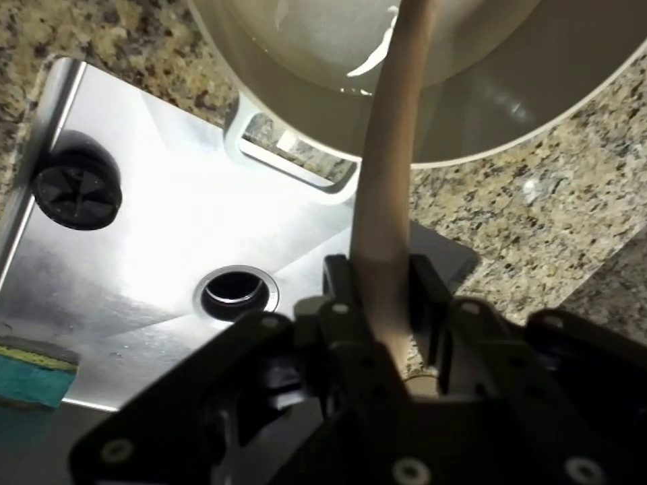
closer one? the wooden spoon @ 389,155 / the spot at 460,240
Answer:
wooden spoon @ 389,155
Can you tell how far the spot at 298,298 is from the camera? (in cm)
Answer:
67.8
Which is the more distant of the spot at 505,258 and the spot at 364,401?
Answer:
spot at 505,258
Verify: the spot at 220,267 has smaller depth from the camera than the spot at 164,129.
Answer:
no
Range to the spot at 332,411? (in cm)
Answer:
10.6
